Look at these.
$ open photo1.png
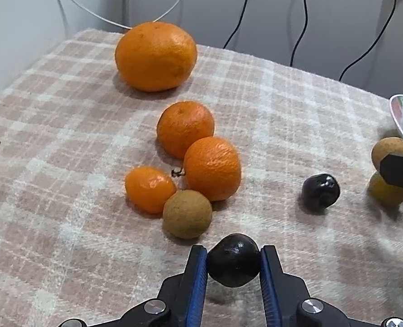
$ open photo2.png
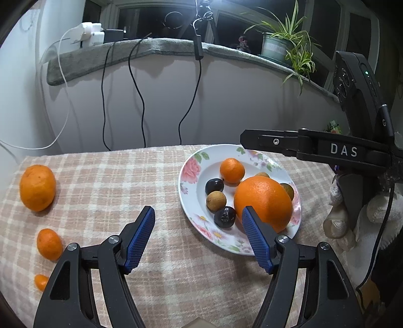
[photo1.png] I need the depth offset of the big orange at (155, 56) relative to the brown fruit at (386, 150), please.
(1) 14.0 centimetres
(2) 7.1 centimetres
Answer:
2
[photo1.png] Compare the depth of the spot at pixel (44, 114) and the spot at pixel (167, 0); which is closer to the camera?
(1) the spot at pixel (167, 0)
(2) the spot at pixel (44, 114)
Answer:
2
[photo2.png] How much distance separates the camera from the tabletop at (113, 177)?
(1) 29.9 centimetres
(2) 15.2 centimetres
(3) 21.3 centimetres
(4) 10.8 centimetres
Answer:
3
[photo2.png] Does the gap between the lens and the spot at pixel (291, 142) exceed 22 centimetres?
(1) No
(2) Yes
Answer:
1
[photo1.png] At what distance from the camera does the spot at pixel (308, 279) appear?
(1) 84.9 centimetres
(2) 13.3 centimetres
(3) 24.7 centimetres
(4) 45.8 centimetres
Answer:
2
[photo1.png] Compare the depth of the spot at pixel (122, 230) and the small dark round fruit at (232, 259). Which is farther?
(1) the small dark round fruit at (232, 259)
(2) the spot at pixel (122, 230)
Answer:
2
